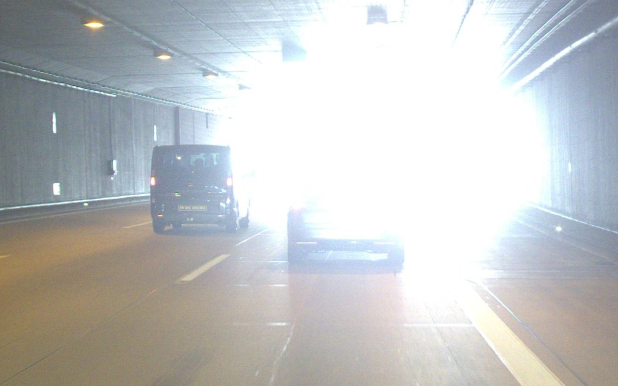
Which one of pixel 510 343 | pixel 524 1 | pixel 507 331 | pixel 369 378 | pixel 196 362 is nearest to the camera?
pixel 369 378

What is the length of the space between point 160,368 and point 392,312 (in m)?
5.21

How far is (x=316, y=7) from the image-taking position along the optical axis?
1430 inches

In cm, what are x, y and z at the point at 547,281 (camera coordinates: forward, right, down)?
(2143, 319, 118)

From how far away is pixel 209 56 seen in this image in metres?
51.9

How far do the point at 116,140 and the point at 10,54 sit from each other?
17931 mm

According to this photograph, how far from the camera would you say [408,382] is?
1166 cm

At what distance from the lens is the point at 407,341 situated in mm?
14238

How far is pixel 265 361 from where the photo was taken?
1272 centimetres

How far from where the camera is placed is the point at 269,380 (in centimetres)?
1158

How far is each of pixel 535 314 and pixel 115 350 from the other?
529cm

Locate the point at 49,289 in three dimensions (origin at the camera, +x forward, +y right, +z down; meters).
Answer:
(19.72, -3.17, 1.17)

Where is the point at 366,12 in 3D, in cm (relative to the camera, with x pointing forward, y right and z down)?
(3793, 137, -423)

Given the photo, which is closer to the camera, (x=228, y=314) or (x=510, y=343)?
(x=510, y=343)

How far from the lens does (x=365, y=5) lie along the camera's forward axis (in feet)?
118

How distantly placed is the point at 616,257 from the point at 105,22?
15.1 meters

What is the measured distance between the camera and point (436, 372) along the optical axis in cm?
1214

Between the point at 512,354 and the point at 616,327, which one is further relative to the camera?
the point at 616,327

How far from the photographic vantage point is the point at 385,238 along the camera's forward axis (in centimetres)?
2288

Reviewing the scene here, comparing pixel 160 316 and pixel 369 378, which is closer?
pixel 369 378

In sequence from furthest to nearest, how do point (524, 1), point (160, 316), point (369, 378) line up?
point (524, 1) → point (160, 316) → point (369, 378)

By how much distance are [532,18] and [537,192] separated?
60.3 feet

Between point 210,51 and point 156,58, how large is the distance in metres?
2.49
